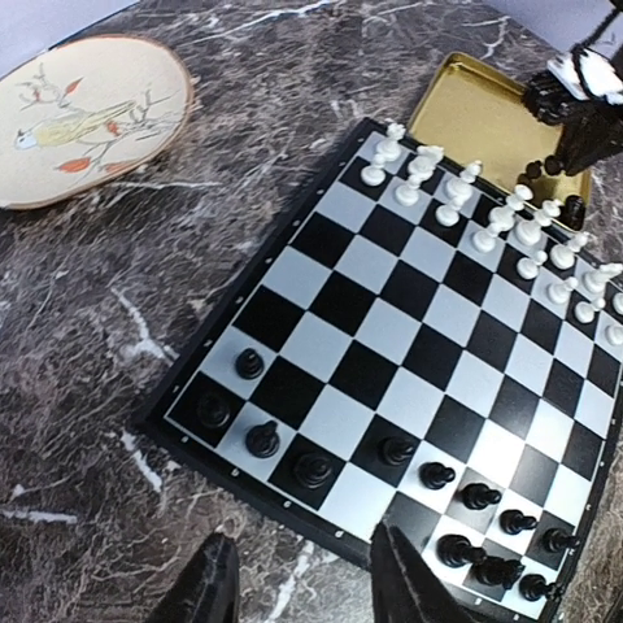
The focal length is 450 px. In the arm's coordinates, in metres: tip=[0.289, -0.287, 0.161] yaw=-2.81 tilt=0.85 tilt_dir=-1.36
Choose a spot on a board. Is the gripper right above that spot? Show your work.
Board: pixel (410, 351)
Where the gripper would land: (272, 523)
Offset right in the image ≈ 0.081 m
Offset up in the image ≈ 0.095 m
Image right, in the arm's axes = (cos(yaw), sin(yaw)) = (cos(-2.81), sin(-2.81)) = (-0.946, -0.326)
Image up, in the arm's axes = (-sin(yaw), cos(yaw)) = (0.326, -0.946)
Move = offset right * image right + offset up * image up = 0.081 * (-0.946, -0.326) + 0.095 * (0.326, -0.946) = (-0.046, -0.116) m
Goal = tip + move = (0.289, -0.287) + (-0.046, -0.116) = (0.243, -0.403) m
Distance to move = sqrt((-0.046)^2 + (-0.116)^2) = 0.125 m
Lined up (within 0.02 m)? 0.125 >= 0.02, so no
